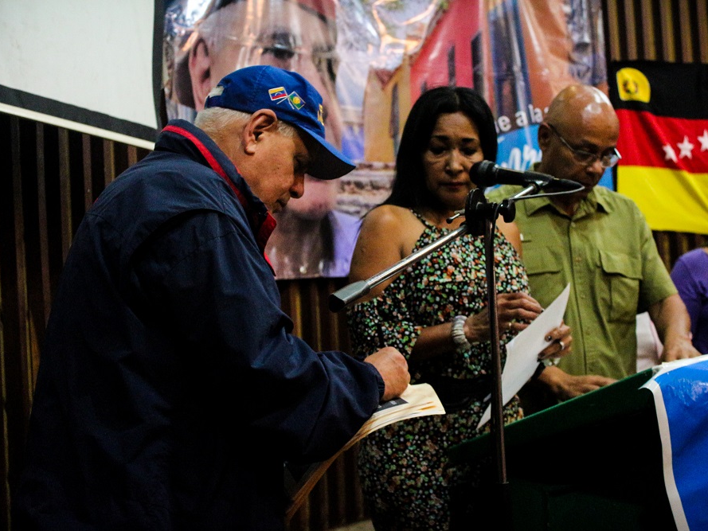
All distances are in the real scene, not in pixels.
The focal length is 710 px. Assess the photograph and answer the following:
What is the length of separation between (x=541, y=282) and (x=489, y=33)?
1.82 m

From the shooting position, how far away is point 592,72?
153 inches

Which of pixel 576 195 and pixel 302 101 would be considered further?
pixel 576 195

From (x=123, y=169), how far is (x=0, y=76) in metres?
1.19

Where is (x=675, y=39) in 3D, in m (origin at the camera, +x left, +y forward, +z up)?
(-1.99, 4.41, 1.40)

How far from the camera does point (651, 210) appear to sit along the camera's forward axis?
13.4ft

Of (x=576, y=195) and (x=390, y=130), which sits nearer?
(x=576, y=195)

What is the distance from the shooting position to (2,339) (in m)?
2.51

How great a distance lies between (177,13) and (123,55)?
879 mm

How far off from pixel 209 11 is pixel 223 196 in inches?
82.0

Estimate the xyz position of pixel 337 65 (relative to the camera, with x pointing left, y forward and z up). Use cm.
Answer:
(8, 319, 90)

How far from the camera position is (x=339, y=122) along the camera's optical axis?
127 inches

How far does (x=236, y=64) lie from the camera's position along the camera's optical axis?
9.62 feet

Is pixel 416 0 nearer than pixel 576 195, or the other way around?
pixel 576 195

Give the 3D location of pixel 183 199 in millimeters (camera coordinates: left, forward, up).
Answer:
(243, 1009, 94)

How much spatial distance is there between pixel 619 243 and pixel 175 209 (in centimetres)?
172

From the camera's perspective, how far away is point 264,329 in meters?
0.99

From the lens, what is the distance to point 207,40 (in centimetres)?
289

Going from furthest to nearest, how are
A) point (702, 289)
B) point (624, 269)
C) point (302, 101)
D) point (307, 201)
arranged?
point (307, 201) > point (702, 289) > point (624, 269) > point (302, 101)

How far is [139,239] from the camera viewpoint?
3.25ft

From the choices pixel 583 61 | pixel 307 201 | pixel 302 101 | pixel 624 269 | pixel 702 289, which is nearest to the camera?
pixel 302 101

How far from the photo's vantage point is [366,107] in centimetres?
328

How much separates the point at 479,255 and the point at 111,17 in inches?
49.4
